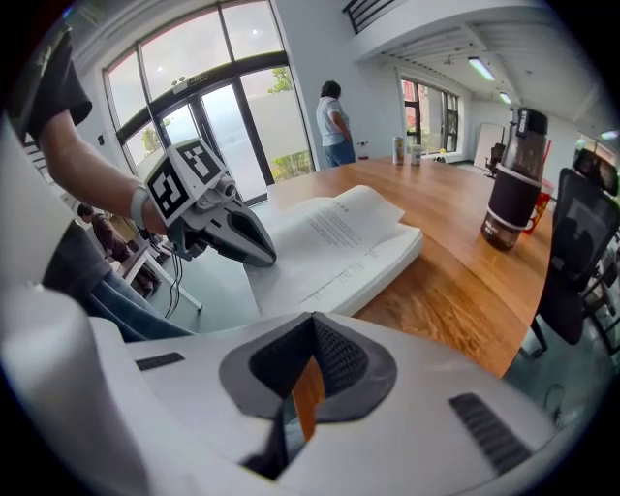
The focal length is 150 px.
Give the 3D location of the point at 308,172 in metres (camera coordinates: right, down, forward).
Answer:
(-0.079, -1.535, 3.014)

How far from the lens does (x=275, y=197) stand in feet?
2.036

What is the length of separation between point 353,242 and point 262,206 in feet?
9.518

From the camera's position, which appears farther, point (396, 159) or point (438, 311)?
point (396, 159)

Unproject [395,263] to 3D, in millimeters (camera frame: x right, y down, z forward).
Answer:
(112, 27, 180)

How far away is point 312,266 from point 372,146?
3464 millimetres

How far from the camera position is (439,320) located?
13.5 cm

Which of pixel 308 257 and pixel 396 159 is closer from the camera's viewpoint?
pixel 308 257

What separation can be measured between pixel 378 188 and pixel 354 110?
2.938m

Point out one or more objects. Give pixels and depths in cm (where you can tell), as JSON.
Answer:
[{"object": "flask", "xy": [513, 199]}, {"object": "person", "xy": [334, 121]}, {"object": "book", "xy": [330, 242], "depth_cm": 22.3}]

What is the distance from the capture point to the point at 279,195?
62.7cm

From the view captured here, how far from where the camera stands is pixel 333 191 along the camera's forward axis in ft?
1.702

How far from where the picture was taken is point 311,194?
0.545 metres

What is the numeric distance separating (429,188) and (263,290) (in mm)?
565

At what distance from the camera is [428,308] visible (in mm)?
151

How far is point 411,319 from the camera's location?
149mm

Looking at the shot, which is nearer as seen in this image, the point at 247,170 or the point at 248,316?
the point at 248,316

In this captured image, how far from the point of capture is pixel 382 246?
203 millimetres
